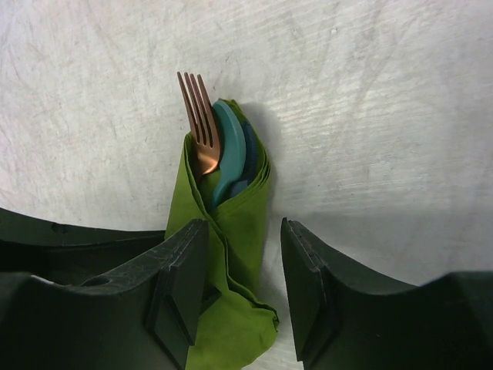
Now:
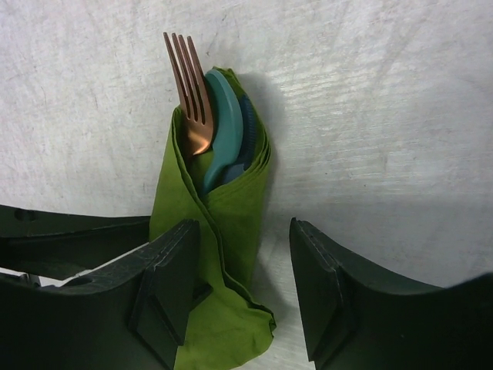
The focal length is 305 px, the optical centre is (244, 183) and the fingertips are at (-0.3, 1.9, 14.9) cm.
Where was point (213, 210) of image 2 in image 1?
[221, 221]
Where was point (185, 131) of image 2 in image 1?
[195, 154]
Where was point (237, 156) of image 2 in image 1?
[241, 173]
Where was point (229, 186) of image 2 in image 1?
[235, 200]
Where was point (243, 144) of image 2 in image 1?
[246, 163]
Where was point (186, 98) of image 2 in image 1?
[196, 125]
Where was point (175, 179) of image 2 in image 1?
[186, 195]
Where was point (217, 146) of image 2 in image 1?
[224, 166]
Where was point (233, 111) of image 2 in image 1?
[237, 135]
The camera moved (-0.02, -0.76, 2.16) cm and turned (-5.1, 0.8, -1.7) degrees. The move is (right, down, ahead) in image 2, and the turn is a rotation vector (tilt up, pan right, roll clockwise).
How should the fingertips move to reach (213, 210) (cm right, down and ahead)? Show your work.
Match in image 1: (221, 221)
Lens distortion: small
Without the rotation = (221, 221) rotated by (5.1, -0.8, 1.7) degrees = (216, 193)
Shift in y = 193 - 210 = -17 px
Pixels from centre = 193 - 183 = 10 px
Depth = (focal length · move down - pixels from centre · move ahead) / shift = (305 · (-0.76) - 10 · 2.16) / (-17) = (-231.8 - 21.6) / (-17) = -253.4 / (-17) = 14.9 cm
Right of the camera = (x - centre x) · depth / focal length = (213 - 244) · 14.9 / 305 = -1.5 cm
Down from the camera = (y - centre y) · depth / focal length = (210 - 183) · 14.9 / 305 = 1.3 cm
From the fingertips = (right, down, depth) - fingertips = (-1.5, 1.3, 14.9) - (-0.3, 1.9, 14.9) = (-1.2, -0.6, 0.0) cm
Between the fingers? yes
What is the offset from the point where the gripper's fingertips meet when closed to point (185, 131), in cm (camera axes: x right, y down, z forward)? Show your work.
Match in image 1: (195, 154)
Lens distortion: small
Without the rotation = (195, 154) rotated by (5.1, -0.8, 1.7) degrees = (191, 125)
Shift in x = 191 - 185 = 6 px, too small to triangulate
Estimated depth ≈ 15.8 cm
Right of the camera = (x - centre x) · depth / focal length = (185 - 244) · 15.8 / 305 = -3.1 cm
Down from the camera = (y - centre y) · depth / focal length = (131 - 183) · 15.8 / 305 = -2.7 cm
From the fingertips = (right, down, depth) - fingertips = (-3.1, -2.7, 15.8) - (-0.3, 1.9, 14.9) = (-2.8, -4.6, 0.9) cm
Between the fingers? no
